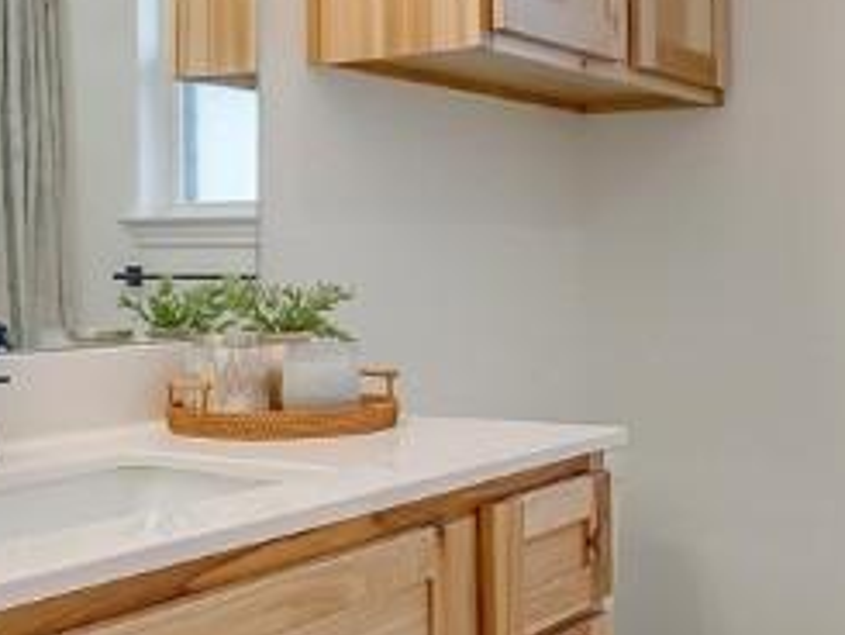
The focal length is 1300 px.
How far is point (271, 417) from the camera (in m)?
1.65
